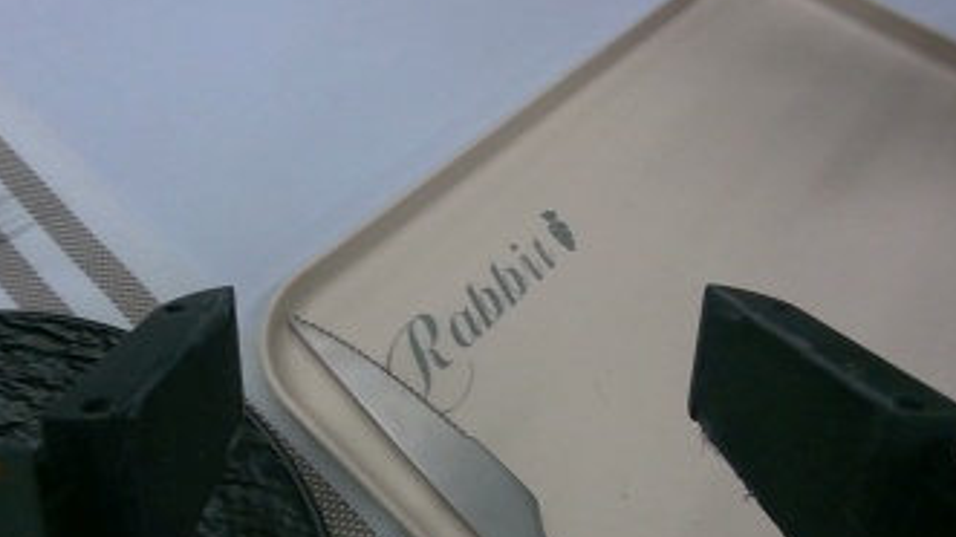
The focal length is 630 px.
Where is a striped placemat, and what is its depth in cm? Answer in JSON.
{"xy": [59, 255], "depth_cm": 22.4}
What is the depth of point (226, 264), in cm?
22.9
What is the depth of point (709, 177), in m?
0.277
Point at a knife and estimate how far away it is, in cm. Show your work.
Pixel: (483, 492)
Edge pixels: (433, 483), (478, 442)
Span in the image = sqrt((478 - 433)**2 + (483 - 442)**2) = 61 px
Actual span ~ 1.9 cm
Depth = focal length * actual span / span in the image = 630 * 1.9 / 61 = 19.6 cm
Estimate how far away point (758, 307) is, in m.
0.087
